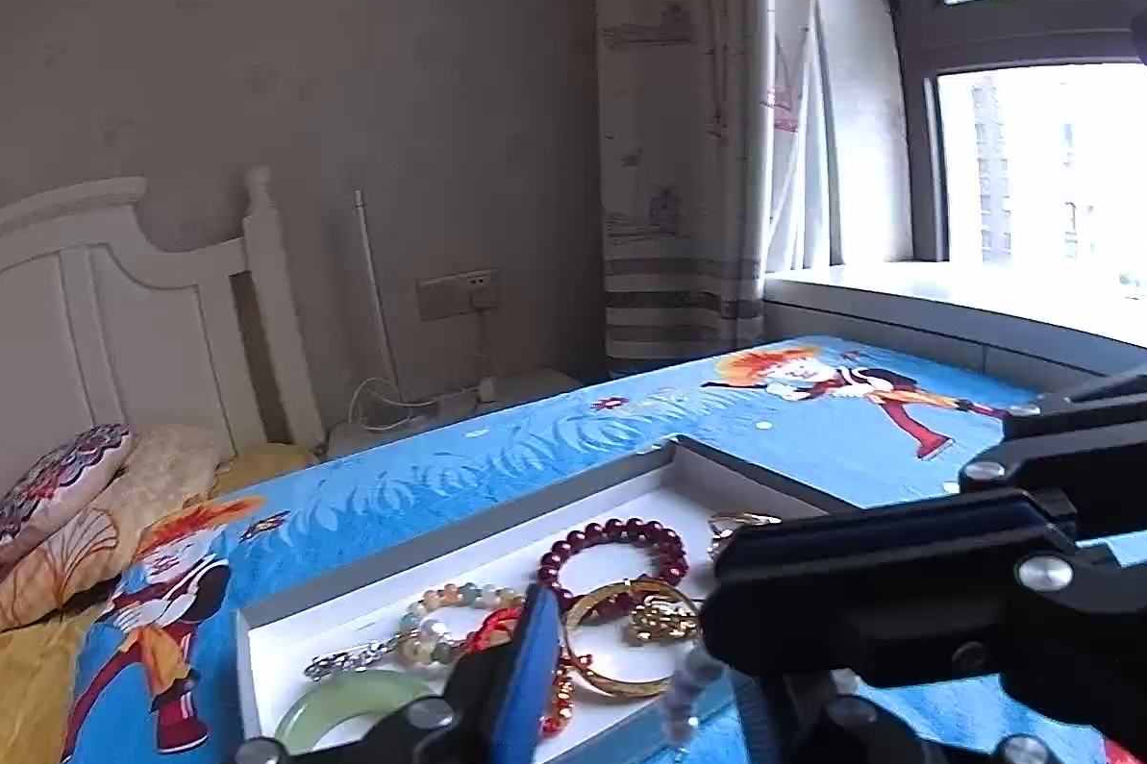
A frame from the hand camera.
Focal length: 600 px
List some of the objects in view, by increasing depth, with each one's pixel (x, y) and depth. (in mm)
- light green jade bangle: [338, 698]; 210 mm
- gold bangle: [584, 664]; 242 mm
- red cord bracelet: [500, 626]; 246 mm
- multicolored bead bracelet: [420, 640]; 253 mm
- dark red bead bracelet: [668, 551]; 303 mm

